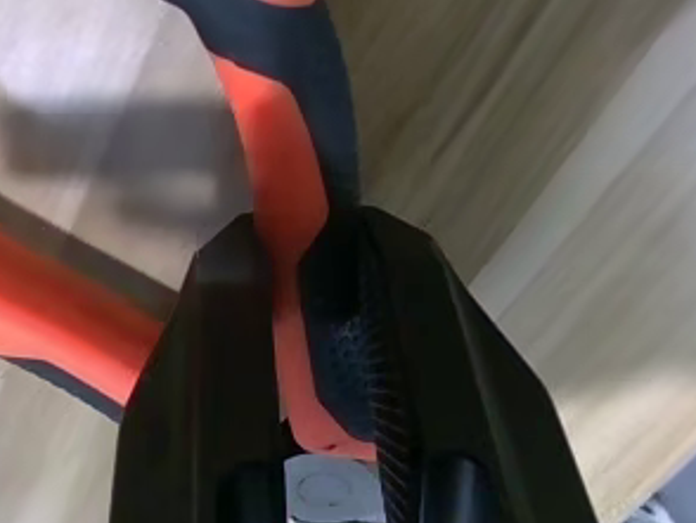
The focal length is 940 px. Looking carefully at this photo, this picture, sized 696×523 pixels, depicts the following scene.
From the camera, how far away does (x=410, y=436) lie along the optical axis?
3.53 inches

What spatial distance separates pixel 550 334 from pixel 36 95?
108 mm

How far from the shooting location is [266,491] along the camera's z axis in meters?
0.088

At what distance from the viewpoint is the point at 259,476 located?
8.7 centimetres

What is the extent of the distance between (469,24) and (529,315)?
0.064 m

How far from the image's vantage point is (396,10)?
144 mm

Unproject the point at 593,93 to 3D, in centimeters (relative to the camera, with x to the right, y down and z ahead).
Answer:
(4.0, -2.8, 15.6)

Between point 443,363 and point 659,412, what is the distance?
0.126 metres

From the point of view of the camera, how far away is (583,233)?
0.571ft

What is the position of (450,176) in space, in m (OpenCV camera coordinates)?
(0.018, -0.015, 0.166)

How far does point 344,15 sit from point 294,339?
0.169ft

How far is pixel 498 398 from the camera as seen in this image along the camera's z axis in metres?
0.093

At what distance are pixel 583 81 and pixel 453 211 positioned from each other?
0.032 m

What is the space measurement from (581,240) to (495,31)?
0.046 metres

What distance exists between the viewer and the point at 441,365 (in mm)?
95

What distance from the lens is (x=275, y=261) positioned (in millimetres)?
125

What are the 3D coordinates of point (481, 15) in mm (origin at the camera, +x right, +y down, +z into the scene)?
(21, -39, 146)

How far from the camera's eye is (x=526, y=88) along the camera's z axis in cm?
15.5
